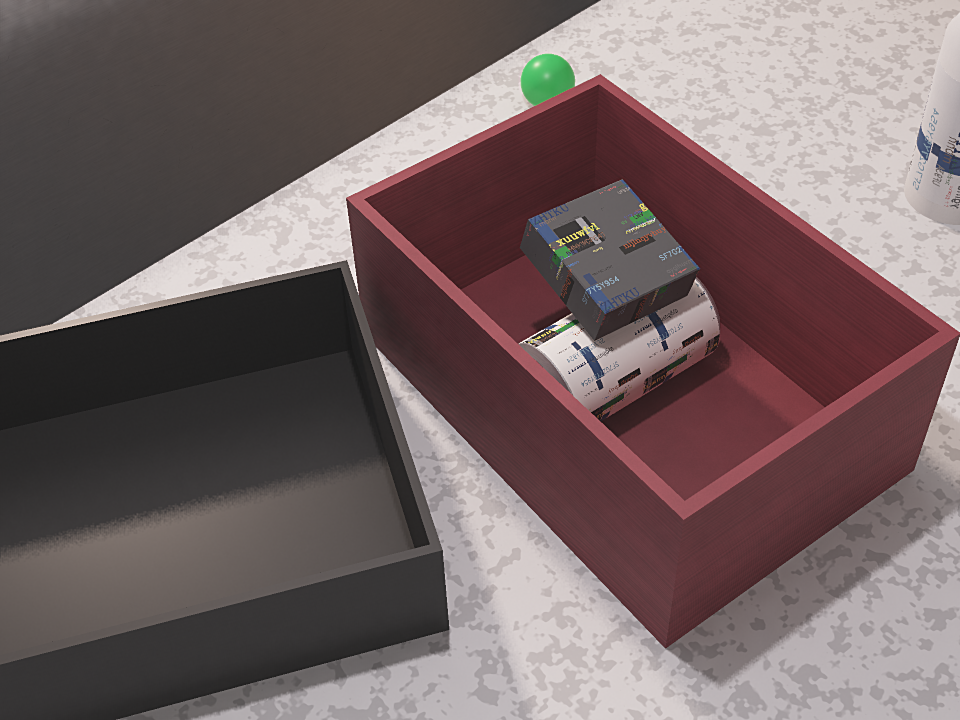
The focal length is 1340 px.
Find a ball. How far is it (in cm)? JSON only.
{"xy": [546, 78], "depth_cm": 102.6}
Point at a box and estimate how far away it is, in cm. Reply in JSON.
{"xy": [608, 258], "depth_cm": 79.0}
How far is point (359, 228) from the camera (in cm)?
81.5
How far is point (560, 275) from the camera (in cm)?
79.3
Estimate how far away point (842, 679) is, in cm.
71.7
